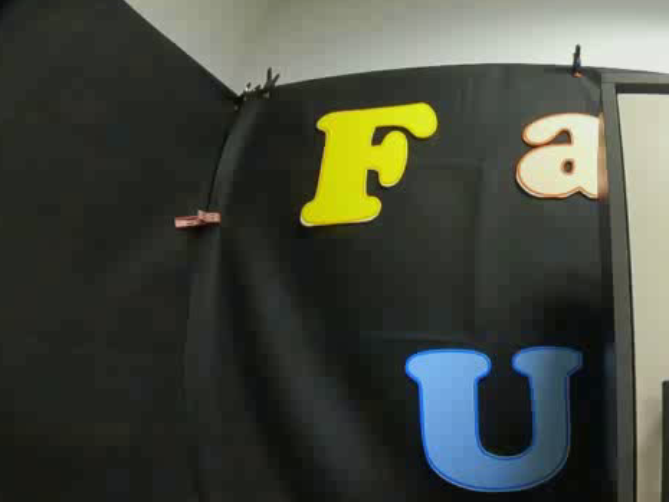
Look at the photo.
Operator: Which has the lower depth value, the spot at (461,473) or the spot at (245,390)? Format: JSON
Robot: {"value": "spot at (461,473)"}
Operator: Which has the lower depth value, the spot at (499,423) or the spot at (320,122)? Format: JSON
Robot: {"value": "spot at (499,423)"}
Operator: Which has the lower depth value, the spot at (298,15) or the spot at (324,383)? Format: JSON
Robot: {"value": "spot at (324,383)"}
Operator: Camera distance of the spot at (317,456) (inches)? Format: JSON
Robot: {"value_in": 31.9}
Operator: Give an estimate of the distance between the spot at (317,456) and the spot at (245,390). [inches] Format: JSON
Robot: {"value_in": 8.0}
